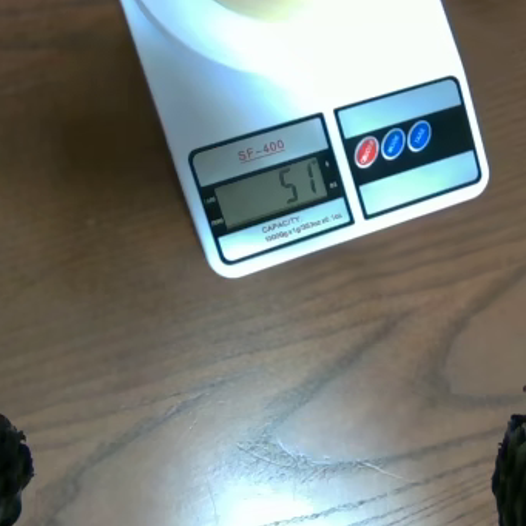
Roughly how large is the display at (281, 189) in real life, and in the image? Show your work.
True size ≈ 5.0 cm
Edge pixels: (221, 208), (321, 177)
Apparent size = √((321 - 221)² + (208 - 177)²) = 105 px
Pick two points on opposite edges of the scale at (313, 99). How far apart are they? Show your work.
True size ≈ 15.1 cm
Edge pixels: (168, 141), (455, 47)
Apparent size = √((455 - 168)² + (141 - 47)²) = 302 px
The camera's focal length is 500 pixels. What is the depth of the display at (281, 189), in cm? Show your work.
Depth = focal length × true size / apparent size = 500 × 5.0 / 105 = 23.8 cm
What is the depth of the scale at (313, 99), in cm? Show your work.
Depth = focal length × true size / apparent size = 500 × 15.1 / 302 = 25.0 cm
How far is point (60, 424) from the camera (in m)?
0.237
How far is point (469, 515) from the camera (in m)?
0.267
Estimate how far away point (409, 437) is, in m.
0.263
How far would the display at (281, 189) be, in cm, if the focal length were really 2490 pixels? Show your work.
Depth = focal length × true size / apparent size = 2490 × 5.0 / 105 = 118.6 cm
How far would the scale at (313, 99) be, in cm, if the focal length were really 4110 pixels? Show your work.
Depth = focal length × true size / apparent size = 4110 × 15.1 / 302 = 205.5 cm
